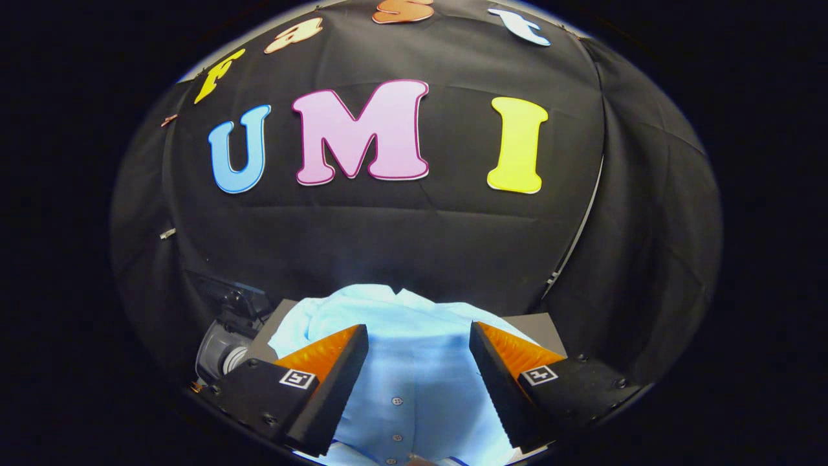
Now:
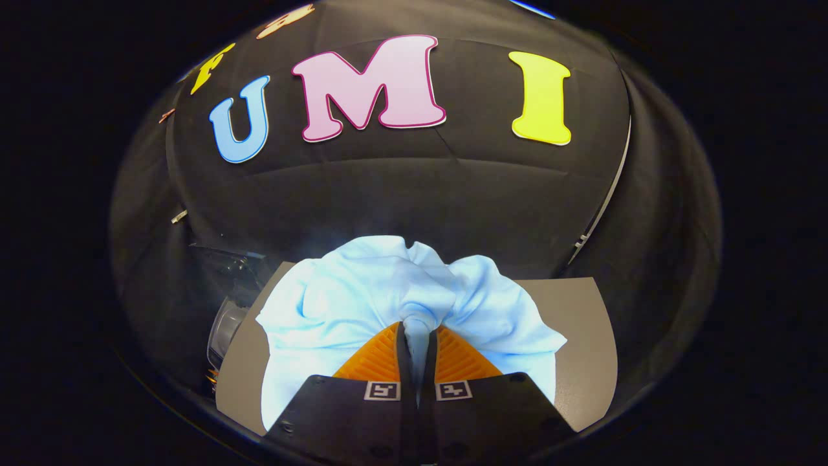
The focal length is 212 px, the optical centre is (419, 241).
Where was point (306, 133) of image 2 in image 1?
[300, 175]
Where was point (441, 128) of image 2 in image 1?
[423, 181]
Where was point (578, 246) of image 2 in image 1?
[550, 282]
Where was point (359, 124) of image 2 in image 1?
[350, 173]
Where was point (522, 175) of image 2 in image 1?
[495, 222]
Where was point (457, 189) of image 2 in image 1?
[435, 237]
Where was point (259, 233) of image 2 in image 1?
[246, 264]
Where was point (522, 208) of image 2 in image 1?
[495, 252]
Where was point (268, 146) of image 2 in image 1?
[263, 181]
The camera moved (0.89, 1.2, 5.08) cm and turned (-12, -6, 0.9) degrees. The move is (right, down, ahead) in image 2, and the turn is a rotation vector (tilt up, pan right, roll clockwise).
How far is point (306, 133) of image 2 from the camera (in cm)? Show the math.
Same point in image 1: (300, 175)
Lens distortion: too large to triangulate
Estimated depth ~ 40.9 cm
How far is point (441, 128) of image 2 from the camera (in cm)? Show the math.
Same point in image 1: (423, 181)
Lens distortion: too large to triangulate
Estimated depth ~ 39.3 cm
